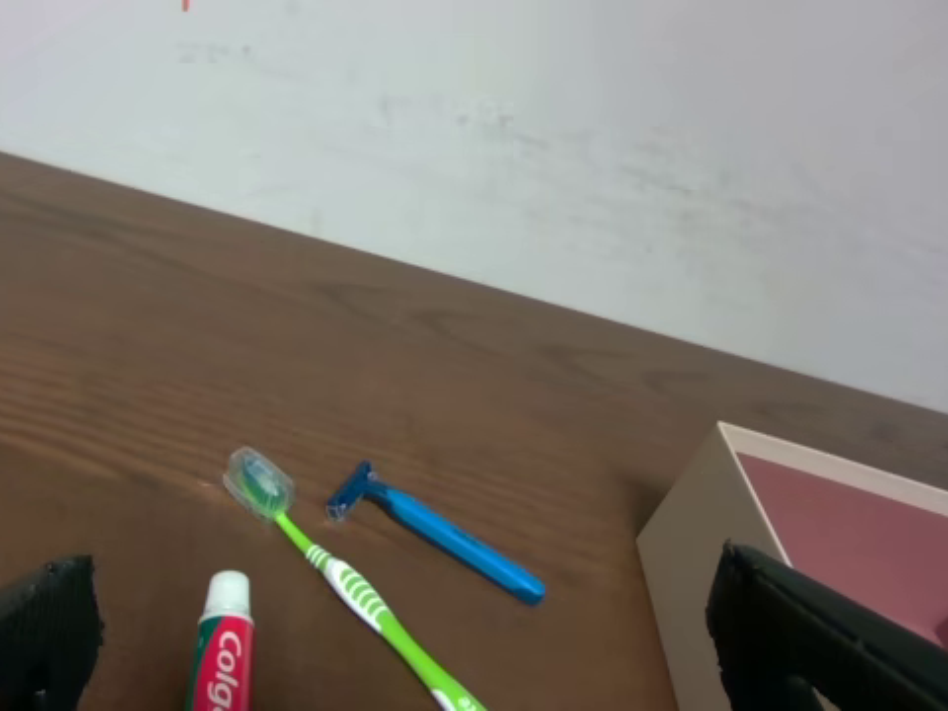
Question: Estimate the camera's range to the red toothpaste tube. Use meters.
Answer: 0.238

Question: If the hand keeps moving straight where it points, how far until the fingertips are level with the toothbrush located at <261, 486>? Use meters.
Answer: 0.183

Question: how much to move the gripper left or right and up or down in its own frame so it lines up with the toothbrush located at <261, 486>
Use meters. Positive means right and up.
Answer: [-0.064, -0.122]

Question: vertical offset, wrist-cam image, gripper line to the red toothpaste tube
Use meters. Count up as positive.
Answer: -0.124

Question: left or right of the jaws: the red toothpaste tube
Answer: left

